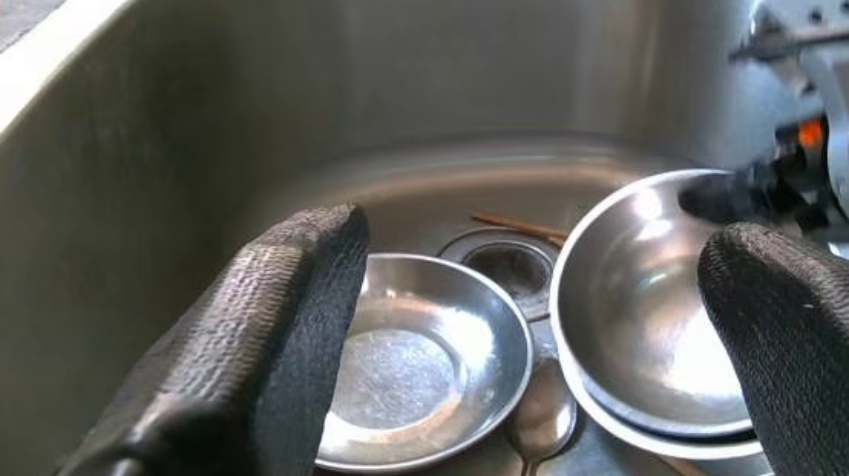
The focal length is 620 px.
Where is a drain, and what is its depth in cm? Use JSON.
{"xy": [515, 260], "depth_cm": 48.4}
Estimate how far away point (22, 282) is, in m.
0.178
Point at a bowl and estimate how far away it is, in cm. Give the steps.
Pixel: (632, 325)
Edge pixels: (629, 186), (658, 435)
Apparent span = √((658 - 629)² + (435 - 186)²) = 251 px
Real span ≈ 14.3 cm
Distance from the camera = focal length · real span / apparent span = 620 · 14.3 / 251 = 35.3 cm
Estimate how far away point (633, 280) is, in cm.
37.3
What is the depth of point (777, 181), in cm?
26.9
